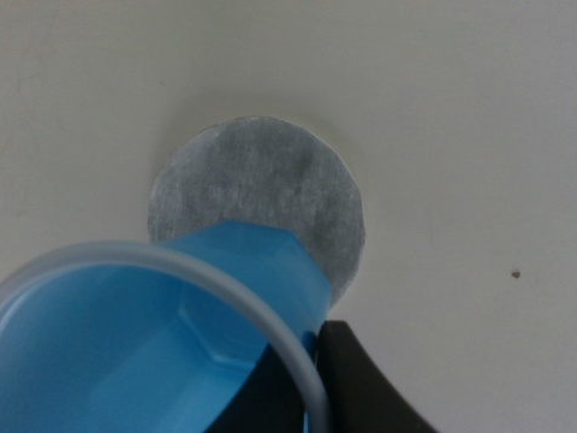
> Where in the image do you see the cup, and how far from the camera (in cm)?
(125, 343), 17.4 centimeters
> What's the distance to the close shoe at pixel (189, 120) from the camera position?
Can't see any close shoe
